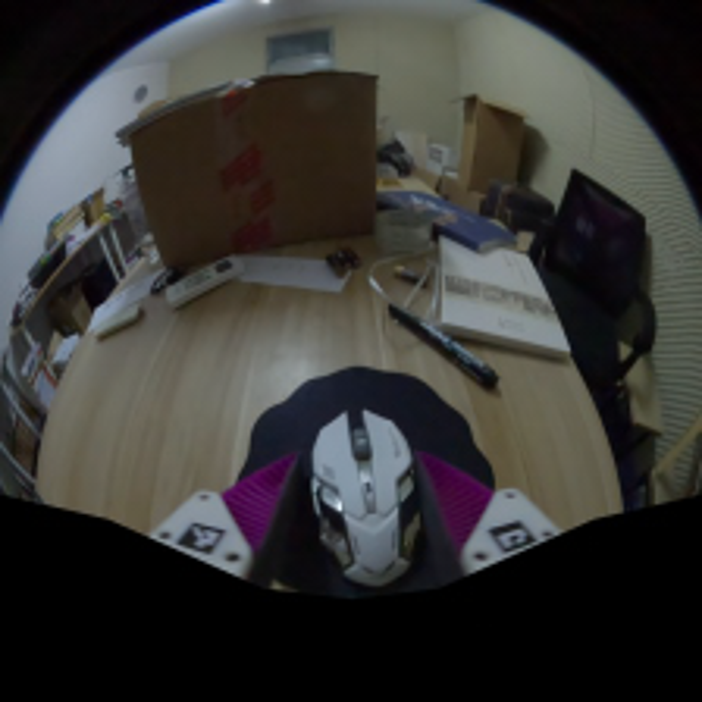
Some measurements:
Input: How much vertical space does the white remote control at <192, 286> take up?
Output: It's 0.019 m tall.
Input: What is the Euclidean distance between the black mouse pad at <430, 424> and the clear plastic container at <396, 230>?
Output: They're about 0.295 m apart.
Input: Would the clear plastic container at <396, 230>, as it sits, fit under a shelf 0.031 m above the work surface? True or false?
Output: false
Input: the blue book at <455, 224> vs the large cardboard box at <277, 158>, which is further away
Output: The blue book sits farther back.
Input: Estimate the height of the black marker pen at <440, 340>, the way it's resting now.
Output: Its top is 0.016 m up.
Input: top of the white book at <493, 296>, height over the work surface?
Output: It reaches 0.018 m.
